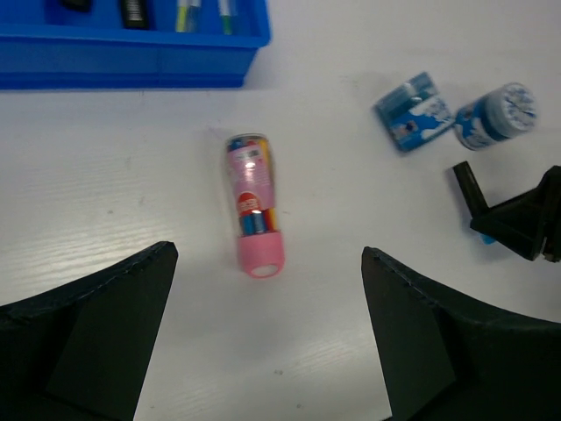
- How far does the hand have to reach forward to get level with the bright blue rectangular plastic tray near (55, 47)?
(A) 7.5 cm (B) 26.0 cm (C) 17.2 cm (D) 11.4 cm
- C
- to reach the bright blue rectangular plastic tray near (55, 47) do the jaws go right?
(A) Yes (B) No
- B
